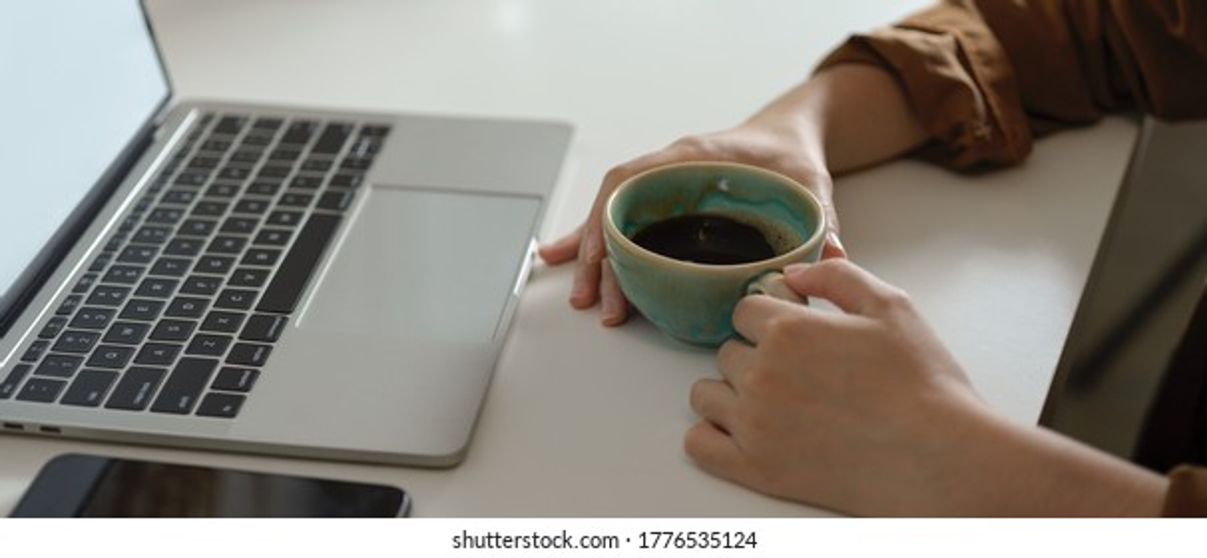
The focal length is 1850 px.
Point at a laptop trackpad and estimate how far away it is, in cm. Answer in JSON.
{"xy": [425, 266], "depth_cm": 84.7}
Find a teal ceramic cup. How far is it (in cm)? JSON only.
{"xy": [696, 281], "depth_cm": 75.2}
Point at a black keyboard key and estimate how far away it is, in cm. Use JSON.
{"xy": [299, 264], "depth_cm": 84.7}
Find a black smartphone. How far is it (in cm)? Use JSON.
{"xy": [196, 491], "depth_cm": 72.8}
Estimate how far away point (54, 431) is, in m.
0.760
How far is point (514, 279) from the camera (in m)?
0.837
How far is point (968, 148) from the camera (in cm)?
90.9
